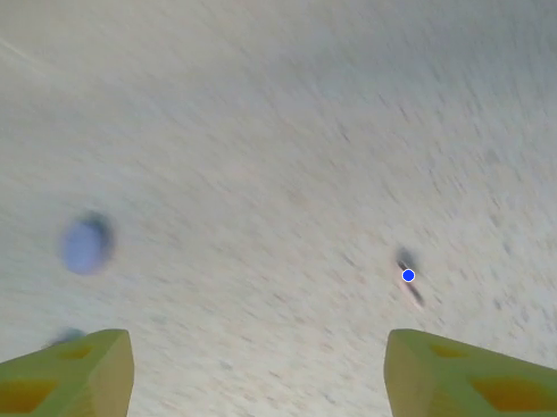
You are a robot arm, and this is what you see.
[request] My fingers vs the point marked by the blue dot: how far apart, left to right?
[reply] right by 4.1 inches
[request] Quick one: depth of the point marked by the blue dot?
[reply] 11.8 inches
